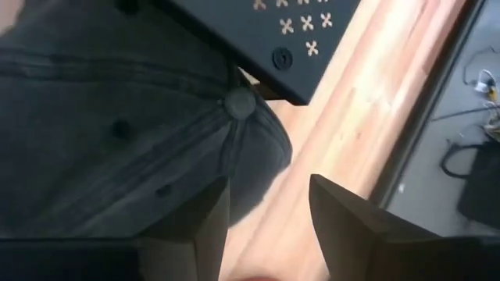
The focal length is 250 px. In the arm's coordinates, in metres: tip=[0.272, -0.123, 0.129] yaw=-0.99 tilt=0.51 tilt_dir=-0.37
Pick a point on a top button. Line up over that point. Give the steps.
Top button: pixel (237, 101)
Spot straight below the gripper: (230, 167)
Gap right in the image ≈ -0.002 m
Gap up in the image ≈ 0.039 m
Image right, in the arm's axes = (cos(yaw), sin(yaw)) = (cos(-0.99), sin(-0.99)) = (0.549, -0.836)
Image up, in the arm's axes = (-sin(yaw), cos(yaw)) = (0.836, 0.549)
Move = gap right · image right + gap up · image up = -0.002 · (0.549, -0.836) + 0.039 · (0.836, 0.549) = (0.032, 0.023) m
New position = tip + move = (0.272, -0.123) + (0.032, 0.023) = (0.304, -0.100) m
Distance to move = √(0.032² + 0.023²) = 0.039 m
Lined up to begin with (within 0.02 m)? 0.039 ≥ 0.02, so no
